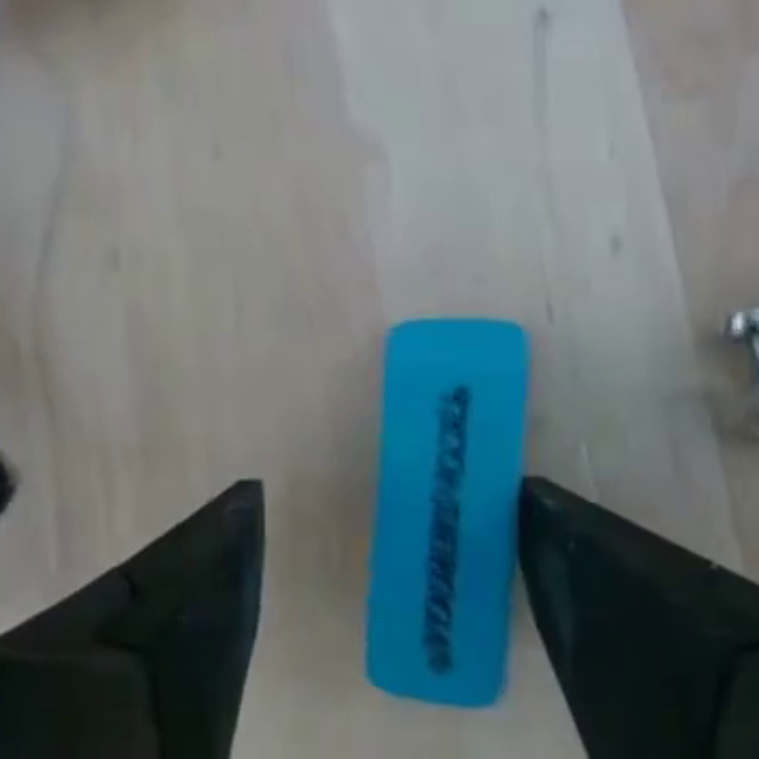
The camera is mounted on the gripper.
how far to the blue block located at (447, 503) from the fingertips
Tell me briefly.
Answer: About 10 millimetres from the blue block located at (447, 503).
